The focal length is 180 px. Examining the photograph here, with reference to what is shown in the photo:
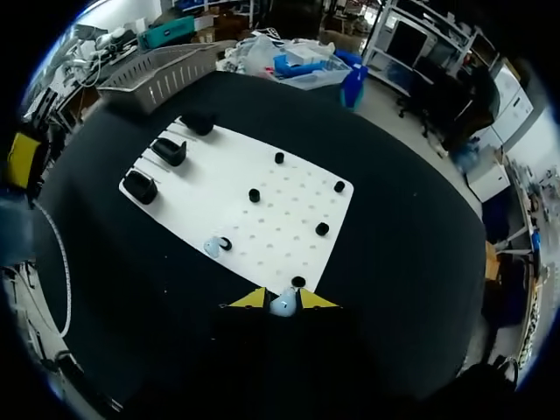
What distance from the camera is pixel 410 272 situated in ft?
0.65

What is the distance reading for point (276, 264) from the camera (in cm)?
18.0

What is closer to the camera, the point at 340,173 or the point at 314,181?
the point at 314,181

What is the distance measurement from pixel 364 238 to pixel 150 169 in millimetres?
298

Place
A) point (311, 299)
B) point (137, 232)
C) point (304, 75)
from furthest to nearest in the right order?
1. point (304, 75)
2. point (137, 232)
3. point (311, 299)

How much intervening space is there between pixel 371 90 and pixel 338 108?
7.834ft

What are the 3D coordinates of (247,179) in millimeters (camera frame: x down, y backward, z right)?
(-47, -209, -43)

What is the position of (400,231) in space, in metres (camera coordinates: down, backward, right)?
(0.016, -0.218, 0.160)

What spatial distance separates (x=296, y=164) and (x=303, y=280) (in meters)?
0.14

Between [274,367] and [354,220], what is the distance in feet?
0.64

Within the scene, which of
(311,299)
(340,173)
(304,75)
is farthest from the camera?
(304,75)

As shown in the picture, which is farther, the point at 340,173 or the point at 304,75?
the point at 304,75

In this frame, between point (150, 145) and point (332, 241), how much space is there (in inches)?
12.22

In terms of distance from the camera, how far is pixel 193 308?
162 millimetres

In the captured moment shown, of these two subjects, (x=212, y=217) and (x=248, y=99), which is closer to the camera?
(x=212, y=217)

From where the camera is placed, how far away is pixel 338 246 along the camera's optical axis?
202 mm

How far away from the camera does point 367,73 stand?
0.81 metres

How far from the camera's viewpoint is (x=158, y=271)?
6.64 inches

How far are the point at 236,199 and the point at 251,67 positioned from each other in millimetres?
691

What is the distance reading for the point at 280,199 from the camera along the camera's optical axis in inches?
8.05

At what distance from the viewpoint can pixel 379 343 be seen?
0.537 feet

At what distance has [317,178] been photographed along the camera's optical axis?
0.22m

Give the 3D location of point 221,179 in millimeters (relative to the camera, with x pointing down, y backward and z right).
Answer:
(-47, -206, -73)
